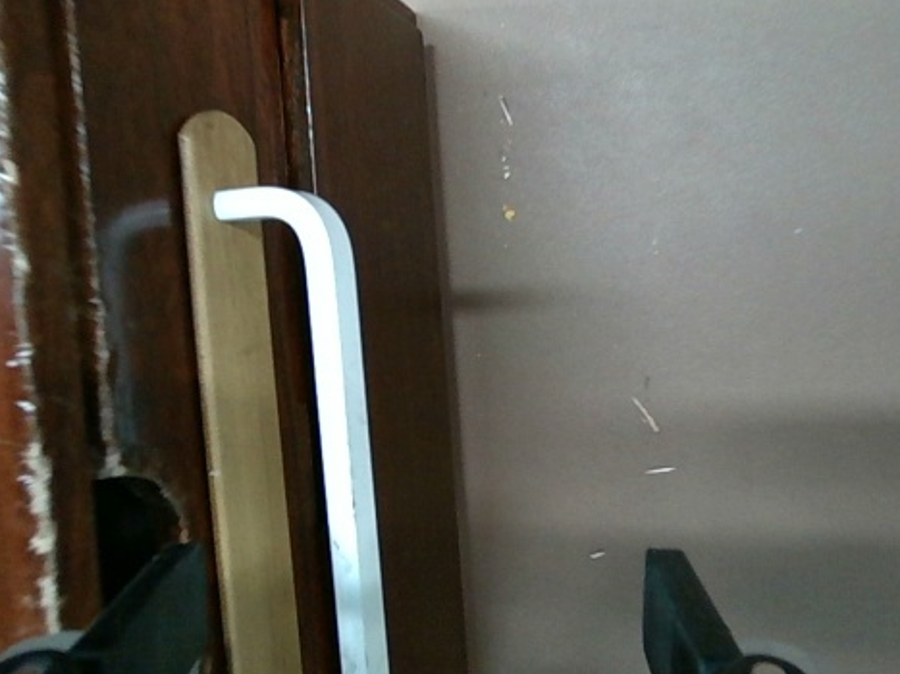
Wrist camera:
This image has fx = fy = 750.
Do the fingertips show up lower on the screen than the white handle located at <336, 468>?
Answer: Yes.
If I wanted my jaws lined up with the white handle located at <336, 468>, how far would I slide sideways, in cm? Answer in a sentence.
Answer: The horizontal offset in the image from the tool tip to the white handle located at <336, 468> is 2.3 cm left.
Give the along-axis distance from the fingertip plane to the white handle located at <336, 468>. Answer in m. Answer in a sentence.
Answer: Moving straight along its axis, the tool tip reaches the level of the white handle located at <336, 468> after 0.015 m.
